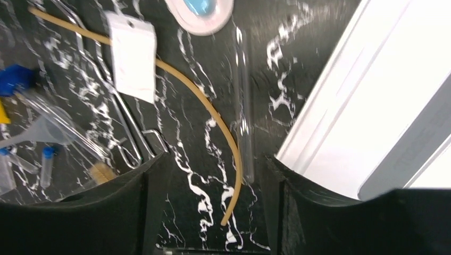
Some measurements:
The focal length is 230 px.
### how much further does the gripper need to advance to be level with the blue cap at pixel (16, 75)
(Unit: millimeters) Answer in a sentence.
To be level with the blue cap at pixel (16, 75), the gripper must still advance 175 mm.

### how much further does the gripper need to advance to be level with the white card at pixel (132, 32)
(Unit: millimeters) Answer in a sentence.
To be level with the white card at pixel (132, 32), the gripper must still advance 168 mm.

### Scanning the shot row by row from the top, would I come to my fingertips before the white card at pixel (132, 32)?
No.

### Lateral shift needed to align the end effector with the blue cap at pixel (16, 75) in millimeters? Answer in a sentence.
The left-right offset of the blue cap at pixel (16, 75) with respect to the end effector is 273 mm to the left.

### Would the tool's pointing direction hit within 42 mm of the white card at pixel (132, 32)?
no

